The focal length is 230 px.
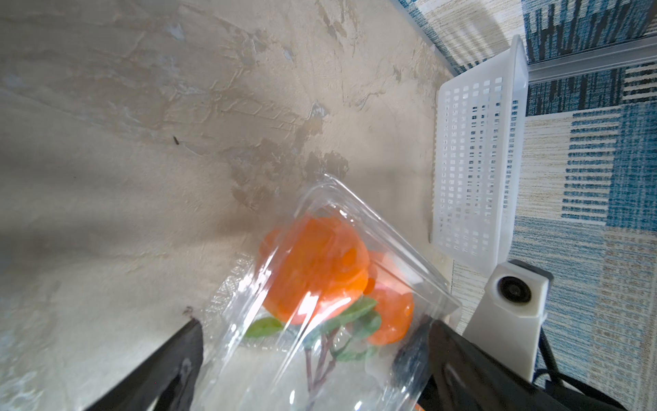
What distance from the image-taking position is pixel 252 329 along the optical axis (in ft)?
0.536

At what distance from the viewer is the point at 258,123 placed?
0.523 feet

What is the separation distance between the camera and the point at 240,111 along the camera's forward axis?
0.491 ft

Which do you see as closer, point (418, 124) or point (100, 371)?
point (100, 371)

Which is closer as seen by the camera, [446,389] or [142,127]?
[446,389]

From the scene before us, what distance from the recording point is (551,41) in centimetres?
41.9

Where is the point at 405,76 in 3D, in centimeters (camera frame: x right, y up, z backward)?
(11.8, 15.6, -31.1)

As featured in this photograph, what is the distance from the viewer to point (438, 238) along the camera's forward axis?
0.427 metres

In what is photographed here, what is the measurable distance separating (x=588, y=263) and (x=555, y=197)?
13.6 centimetres

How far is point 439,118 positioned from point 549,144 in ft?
1.036

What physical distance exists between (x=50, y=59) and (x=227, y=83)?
7.3 centimetres

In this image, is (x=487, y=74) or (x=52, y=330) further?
(x=487, y=74)

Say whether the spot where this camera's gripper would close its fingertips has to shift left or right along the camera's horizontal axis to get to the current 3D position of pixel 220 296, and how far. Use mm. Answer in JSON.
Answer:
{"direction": "left", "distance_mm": 64}

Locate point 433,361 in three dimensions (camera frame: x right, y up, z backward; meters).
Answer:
(0.050, -0.066, -0.099)

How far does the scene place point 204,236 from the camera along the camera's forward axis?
0.456ft

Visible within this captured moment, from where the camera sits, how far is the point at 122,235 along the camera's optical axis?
111 mm

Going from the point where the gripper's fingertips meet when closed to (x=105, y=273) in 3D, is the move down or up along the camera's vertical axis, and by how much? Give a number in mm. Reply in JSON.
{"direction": "up", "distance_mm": 18}

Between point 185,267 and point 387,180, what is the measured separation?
24.0cm

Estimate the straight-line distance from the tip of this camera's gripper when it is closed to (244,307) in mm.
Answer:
87

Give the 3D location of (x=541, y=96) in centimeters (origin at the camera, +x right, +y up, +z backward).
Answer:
(49.6, 21.4, -50.7)

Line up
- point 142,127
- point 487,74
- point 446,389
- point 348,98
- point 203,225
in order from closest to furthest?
point 446,389 < point 142,127 < point 203,225 < point 348,98 < point 487,74

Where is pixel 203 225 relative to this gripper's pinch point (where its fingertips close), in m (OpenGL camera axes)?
(-0.069, 0.036, -0.043)

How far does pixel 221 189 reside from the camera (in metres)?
0.145

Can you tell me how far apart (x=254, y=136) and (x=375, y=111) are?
0.162 m

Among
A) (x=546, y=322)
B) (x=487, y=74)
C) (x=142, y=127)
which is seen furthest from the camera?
(x=546, y=322)

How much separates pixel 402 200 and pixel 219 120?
0.893 feet

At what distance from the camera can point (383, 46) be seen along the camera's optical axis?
0.267 metres
